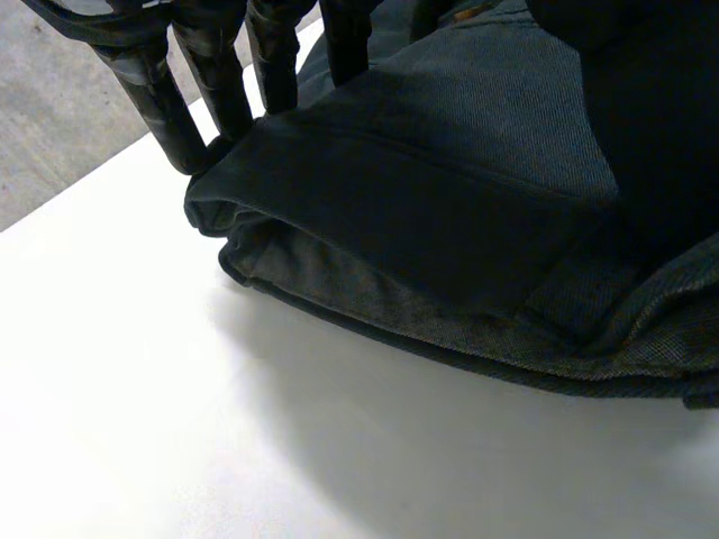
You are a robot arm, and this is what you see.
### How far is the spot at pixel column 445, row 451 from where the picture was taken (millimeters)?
224

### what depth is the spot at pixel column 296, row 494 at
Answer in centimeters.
22.2

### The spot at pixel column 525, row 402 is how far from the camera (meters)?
0.233

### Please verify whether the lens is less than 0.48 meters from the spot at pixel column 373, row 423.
yes

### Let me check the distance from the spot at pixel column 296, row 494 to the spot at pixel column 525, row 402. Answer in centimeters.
12.8

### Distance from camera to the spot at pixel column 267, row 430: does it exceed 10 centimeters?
yes

